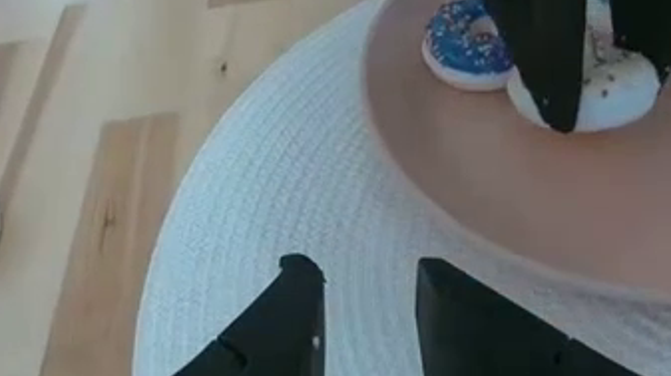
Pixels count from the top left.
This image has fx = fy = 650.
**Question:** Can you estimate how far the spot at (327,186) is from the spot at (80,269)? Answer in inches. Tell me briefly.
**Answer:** roughly 3.9 in

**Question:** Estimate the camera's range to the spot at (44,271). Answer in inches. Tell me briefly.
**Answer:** Roughly 9.6 in from the viewpoint.

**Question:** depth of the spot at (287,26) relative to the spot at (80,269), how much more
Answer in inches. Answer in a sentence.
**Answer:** It's 2.9 in deeper.

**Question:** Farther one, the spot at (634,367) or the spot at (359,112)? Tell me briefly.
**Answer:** Looks like the spot at (359,112).

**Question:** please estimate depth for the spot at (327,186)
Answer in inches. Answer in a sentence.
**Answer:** It's roughly 9.8 in from the lens.

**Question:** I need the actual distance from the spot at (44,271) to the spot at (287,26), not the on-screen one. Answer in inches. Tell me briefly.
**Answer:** 6.3 in or so.

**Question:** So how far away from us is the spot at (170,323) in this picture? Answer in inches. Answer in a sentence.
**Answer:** Its depth is about 8.7 in.

